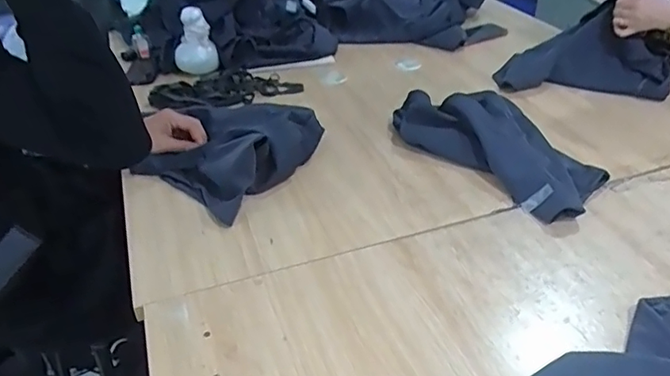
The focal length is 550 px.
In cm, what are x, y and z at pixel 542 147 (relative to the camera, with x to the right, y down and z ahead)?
(35.4, -6.8, 93.0)

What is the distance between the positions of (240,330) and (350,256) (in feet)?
0.651

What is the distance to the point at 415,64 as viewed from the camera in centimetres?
132.1

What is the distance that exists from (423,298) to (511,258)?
0.153 meters

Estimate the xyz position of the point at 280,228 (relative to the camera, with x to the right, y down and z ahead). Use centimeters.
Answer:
(-8.4, 6.1, 83.3)

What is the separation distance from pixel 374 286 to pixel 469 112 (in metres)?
0.444

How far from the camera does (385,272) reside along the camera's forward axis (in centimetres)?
75.2

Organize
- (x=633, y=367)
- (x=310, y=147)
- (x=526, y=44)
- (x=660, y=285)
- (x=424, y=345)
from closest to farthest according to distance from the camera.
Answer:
1. (x=633, y=367)
2. (x=424, y=345)
3. (x=660, y=285)
4. (x=310, y=147)
5. (x=526, y=44)

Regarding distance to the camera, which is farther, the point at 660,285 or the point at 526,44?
the point at 526,44

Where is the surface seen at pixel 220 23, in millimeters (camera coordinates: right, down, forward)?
(-278, -401, 1329)

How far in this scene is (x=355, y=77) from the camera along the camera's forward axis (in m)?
1.257

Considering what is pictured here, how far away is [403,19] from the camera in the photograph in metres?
1.431

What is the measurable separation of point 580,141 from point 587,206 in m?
0.199

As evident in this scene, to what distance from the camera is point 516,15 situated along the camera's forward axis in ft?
4.727

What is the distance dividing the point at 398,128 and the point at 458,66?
432mm

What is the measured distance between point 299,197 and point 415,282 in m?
0.257

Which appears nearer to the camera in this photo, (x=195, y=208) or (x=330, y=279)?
(x=330, y=279)

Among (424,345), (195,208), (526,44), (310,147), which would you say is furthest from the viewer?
(526,44)

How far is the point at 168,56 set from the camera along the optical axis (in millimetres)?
1350

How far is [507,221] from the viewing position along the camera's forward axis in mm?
835

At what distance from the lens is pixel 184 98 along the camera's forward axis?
44.43 inches

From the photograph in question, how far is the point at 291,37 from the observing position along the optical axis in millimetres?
1347

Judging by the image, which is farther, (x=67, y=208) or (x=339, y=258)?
(x=67, y=208)
